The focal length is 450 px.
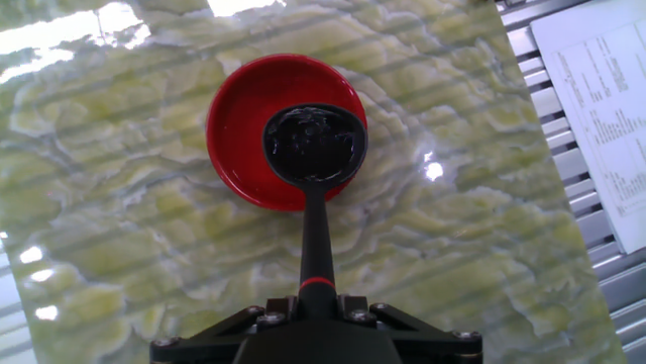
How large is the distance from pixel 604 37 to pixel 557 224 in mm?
242

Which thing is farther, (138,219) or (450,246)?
(450,246)

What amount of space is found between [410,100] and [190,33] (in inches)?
10.23

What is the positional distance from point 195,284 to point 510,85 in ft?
1.40

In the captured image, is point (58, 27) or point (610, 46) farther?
point (610, 46)

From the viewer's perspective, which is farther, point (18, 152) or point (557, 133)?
point (557, 133)

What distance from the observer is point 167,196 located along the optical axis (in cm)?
49.0

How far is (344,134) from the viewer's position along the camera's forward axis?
0.34 m

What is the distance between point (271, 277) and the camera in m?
0.49

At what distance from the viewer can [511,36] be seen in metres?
0.56

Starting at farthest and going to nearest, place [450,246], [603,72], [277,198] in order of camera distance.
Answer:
[603,72] → [450,246] → [277,198]

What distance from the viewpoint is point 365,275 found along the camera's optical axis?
50.6cm

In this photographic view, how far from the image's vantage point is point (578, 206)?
0.54m

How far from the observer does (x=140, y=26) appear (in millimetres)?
504

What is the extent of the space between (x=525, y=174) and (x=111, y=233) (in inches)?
18.39

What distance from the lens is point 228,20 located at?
516mm

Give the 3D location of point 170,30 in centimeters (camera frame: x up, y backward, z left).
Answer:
(16.2, -50.7, 17.3)

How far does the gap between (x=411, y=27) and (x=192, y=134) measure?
0.28 metres

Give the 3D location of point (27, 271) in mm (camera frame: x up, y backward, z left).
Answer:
(-95, -467, 305)

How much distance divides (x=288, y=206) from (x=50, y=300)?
26.2cm

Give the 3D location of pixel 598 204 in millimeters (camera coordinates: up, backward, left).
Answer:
(-32, -547, -324)

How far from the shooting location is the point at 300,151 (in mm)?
338

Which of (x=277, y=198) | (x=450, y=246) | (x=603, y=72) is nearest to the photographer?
(x=277, y=198)
